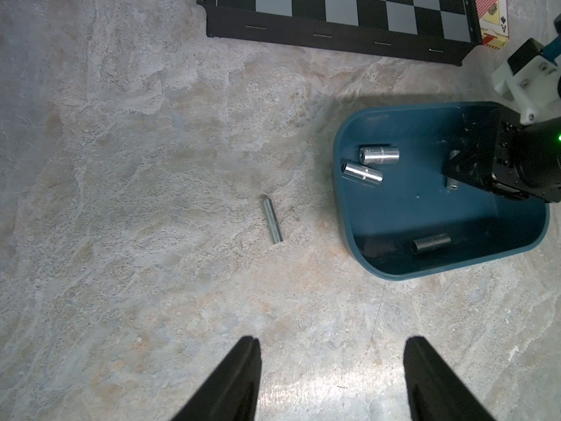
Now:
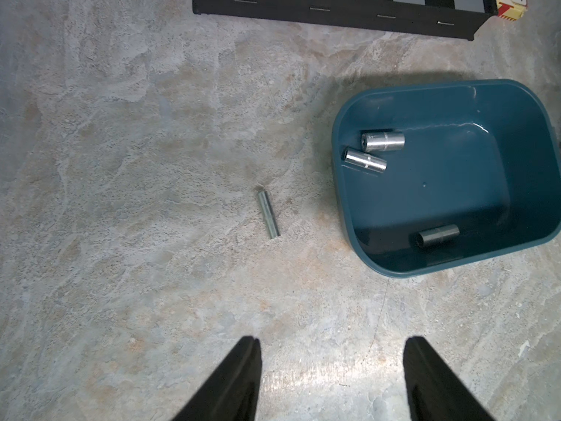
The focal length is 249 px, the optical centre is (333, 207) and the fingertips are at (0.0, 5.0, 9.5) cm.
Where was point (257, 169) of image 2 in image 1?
[262, 179]
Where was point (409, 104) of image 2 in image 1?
[403, 121]
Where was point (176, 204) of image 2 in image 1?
[185, 209]
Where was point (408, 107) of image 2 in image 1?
[402, 125]
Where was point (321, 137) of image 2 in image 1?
[322, 150]
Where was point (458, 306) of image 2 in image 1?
[450, 311]
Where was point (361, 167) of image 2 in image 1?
[359, 179]
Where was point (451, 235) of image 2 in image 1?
[443, 243]
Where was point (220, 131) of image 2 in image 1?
[228, 143]
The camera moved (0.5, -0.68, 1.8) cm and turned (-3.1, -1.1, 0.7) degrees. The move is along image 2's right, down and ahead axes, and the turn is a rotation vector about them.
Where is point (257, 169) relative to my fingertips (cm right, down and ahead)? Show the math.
In image 1: (262, 179)
Lens distortion: small
Corrected for the turn = (262, 179) rotated by (3.1, 1.1, -0.7) degrees = (266, 166)
Shift in x = 266 - 257 = 9 px, too small to triangulate
Estimated depth: about 26.6 cm
Right of the camera: about -8.1 cm
Down from the camera: about -3.8 cm
From the fingertips = (right, down, depth) - fingertips = (-8.1, -3.8, 26.6) - (0.0, 5.0, 9.5) = (-8.1, -8.8, 17.1) cm
Between the fingers? no
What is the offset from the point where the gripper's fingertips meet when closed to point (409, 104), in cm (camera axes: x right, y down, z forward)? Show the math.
In image 1: (403, 121)
Lens distortion: small
Corrected for the turn = (403, 121) rotated by (3.1, 1.1, -0.7) degrees = (409, 104)
Shift in x = 409 - 409 = 0 px, too small to triangulate
Estimated depth: about 26.1 cm
Right of the camera: about 8.0 cm
Down from the camera: about -10.1 cm
From the fingertips = (right, down, depth) - fingertips = (8.0, -10.1, 26.1) - (0.0, 5.0, 9.5) = (8.0, -15.1, 16.6) cm
Between the fingers? no
